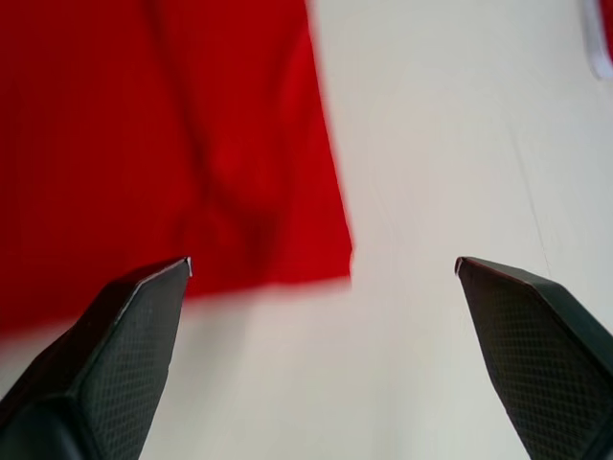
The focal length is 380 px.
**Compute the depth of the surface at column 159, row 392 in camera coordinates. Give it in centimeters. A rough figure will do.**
About 8 cm

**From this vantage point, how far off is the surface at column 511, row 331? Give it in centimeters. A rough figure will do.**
About 8 cm

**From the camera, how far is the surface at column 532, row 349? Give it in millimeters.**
About 69 mm

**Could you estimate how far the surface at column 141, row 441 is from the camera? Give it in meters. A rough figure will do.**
About 0.07 m

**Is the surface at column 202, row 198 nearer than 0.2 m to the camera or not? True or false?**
True

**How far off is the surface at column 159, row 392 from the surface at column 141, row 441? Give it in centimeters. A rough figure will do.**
About 1 cm

